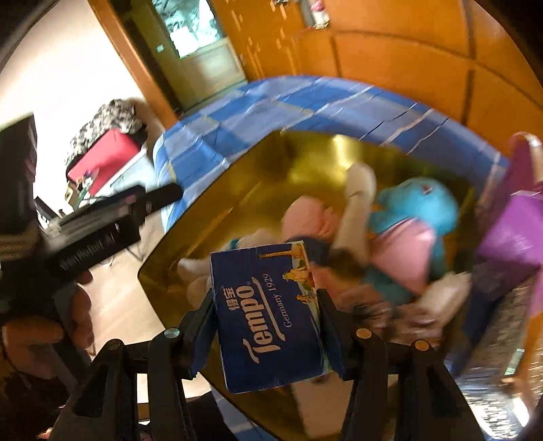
* **the tray located at (305, 149) range from camera:** 10.8 inches
* **distant one of the blue Tempo tissue pack located at (268, 312), pixel (343, 341):** the blue Tempo tissue pack located at (268, 312)
* **viewer distance to pixel (244, 206):** 10.8 inches
* **depth at pixel (93, 304):** 40.0 inches
* **farther from viewpoint pixel (413, 344) vs pixel (284, 227):** pixel (284, 227)
* **real distance the tray located at (305, 149) to the blue Tempo tissue pack located at (268, 312):** 9.7 inches
* **pixel (93, 304) to pixel (343, 341) dist:** 63.2 inches
